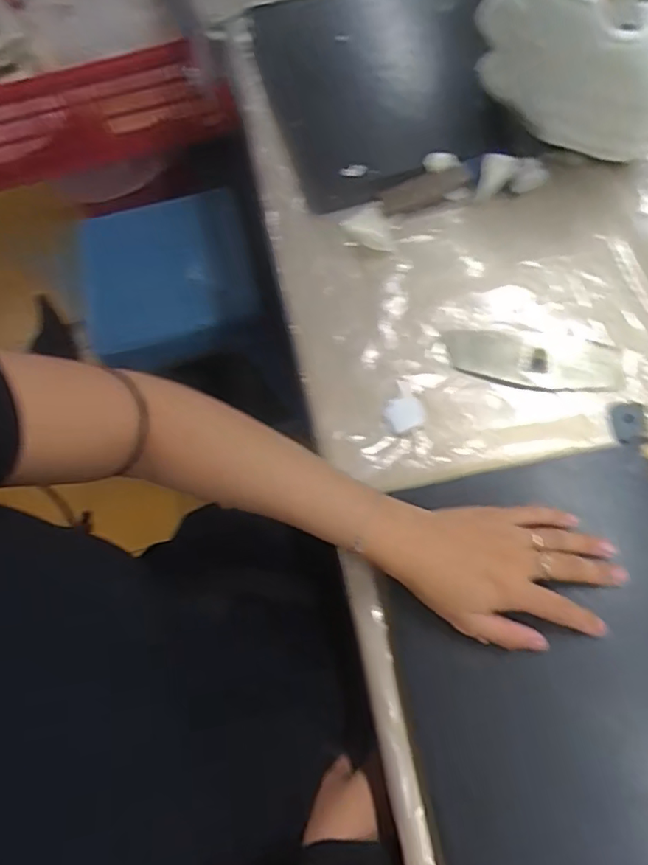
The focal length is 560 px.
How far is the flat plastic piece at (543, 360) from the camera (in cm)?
50.7
